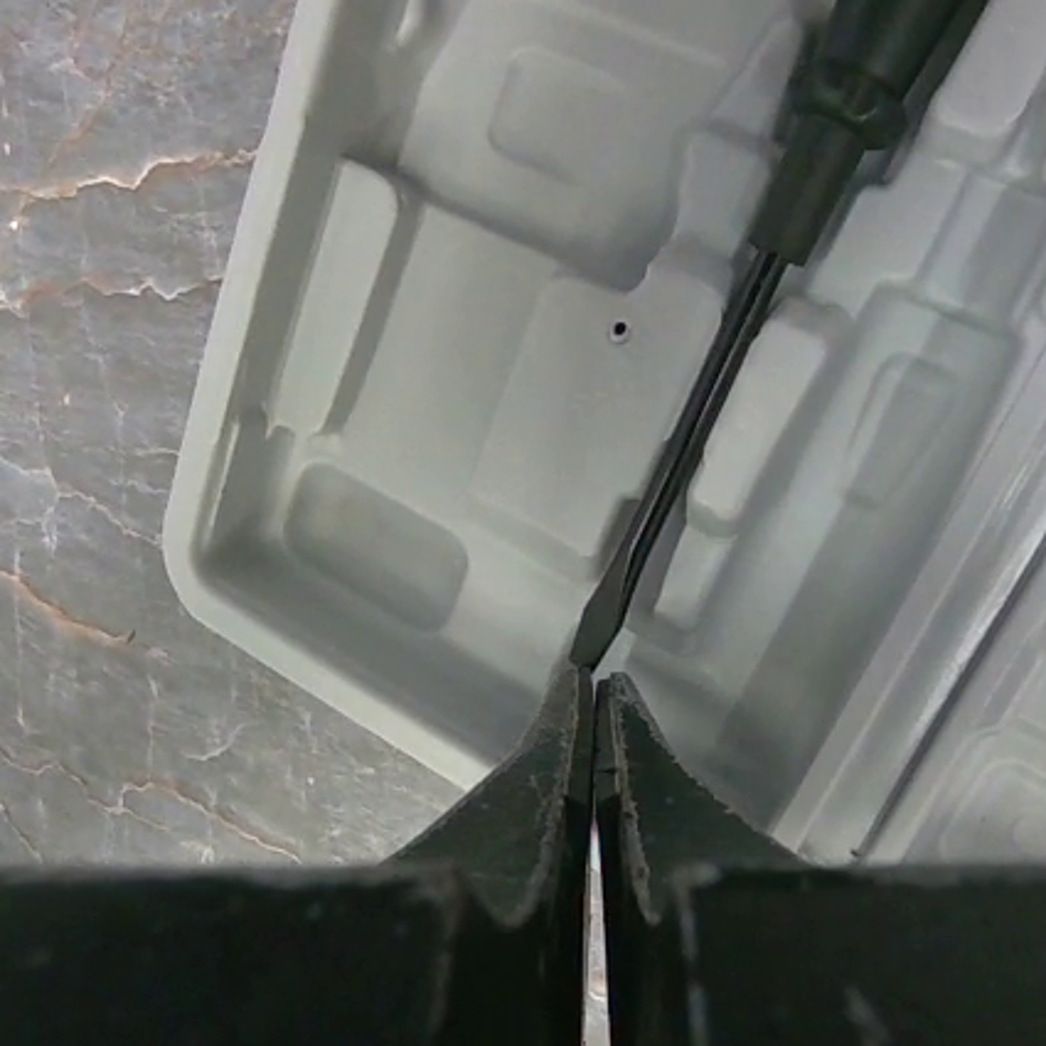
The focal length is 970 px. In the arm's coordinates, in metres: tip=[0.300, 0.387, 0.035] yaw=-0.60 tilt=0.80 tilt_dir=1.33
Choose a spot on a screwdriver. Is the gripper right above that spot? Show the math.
Screwdriver: at (882, 55)
Going straight down, the gripper lands at: (633, 666)
Offset right in the picture ~ 0.041 m
Offset up in the picture ~ 0.086 m
Picture right, in the arm's axes = (cos(yaw), sin(yaw)) = (cos(-0.60), sin(-0.60)) = (0.825, -0.565)
Picture up, in the arm's axes = (-sin(yaw), cos(yaw)) = (0.565, 0.825)
Move = offset right * picture right + offset up * picture up = 0.041 * (0.825, -0.565) + 0.086 * (0.565, 0.825) = (0.082, 0.048) m
Target = tip + move = (0.300, 0.387) + (0.082, 0.048) = (0.382, 0.435) m
Distance to move = sqrt(0.082**2 + 0.048**2) = 0.095 m
Lined up (within 0.02 m)? 0.095 >= 0.02, so no
